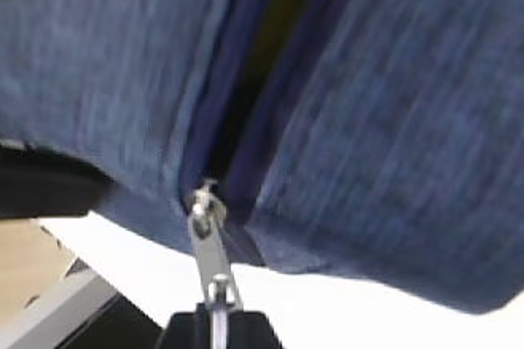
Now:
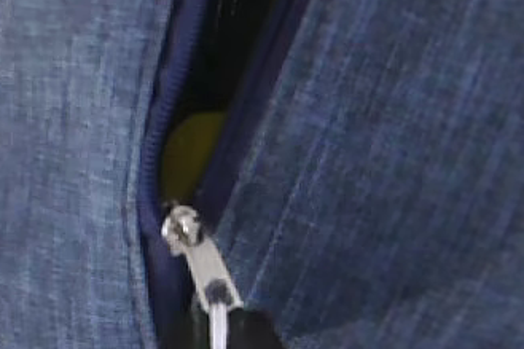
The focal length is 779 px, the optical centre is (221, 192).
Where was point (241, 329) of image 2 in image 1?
on the gripper
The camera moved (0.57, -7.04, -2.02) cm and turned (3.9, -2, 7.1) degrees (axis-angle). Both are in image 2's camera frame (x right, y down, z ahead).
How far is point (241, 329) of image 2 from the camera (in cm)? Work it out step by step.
In image 1: it moves with the camera, so can't triangulate
Estimated depth: about 10.6 cm
